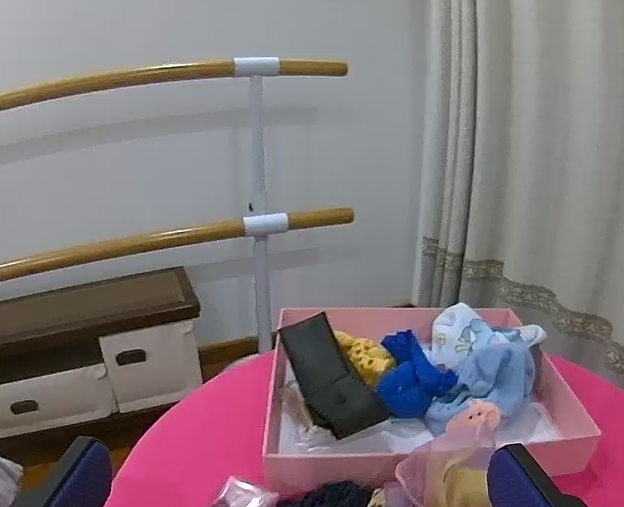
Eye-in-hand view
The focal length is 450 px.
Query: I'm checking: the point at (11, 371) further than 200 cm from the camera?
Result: no
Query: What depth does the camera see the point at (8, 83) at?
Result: 113.8 cm
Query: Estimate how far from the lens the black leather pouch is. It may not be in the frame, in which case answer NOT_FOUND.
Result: 38.2 cm
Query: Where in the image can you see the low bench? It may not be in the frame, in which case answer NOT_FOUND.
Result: (43, 346)
